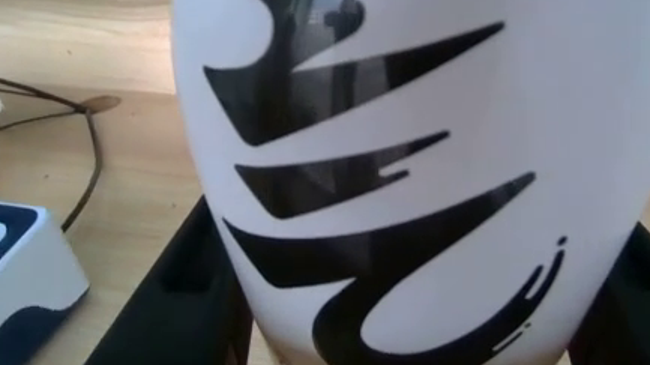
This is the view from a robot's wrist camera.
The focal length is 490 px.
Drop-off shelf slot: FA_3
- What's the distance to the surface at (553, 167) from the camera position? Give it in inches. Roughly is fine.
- 2 in
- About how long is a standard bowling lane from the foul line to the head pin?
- It is 60 feet long, or about 18.3 metres.
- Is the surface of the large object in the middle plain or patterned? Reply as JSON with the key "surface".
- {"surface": "patterned"}
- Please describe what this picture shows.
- A close view of a white, curved object with bold black brush-like markings, with dark gripper parts on either side, a light wooden surface behind it, and a dark cable and a white and dark blue item at the left.
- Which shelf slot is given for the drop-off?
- The drop-off shelf slot is FA_3.
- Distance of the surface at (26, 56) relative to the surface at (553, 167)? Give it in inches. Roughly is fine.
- 27 in
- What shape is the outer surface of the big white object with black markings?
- It is rounded and narrows toward the bottom.
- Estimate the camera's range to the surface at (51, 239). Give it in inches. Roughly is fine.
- 11 in
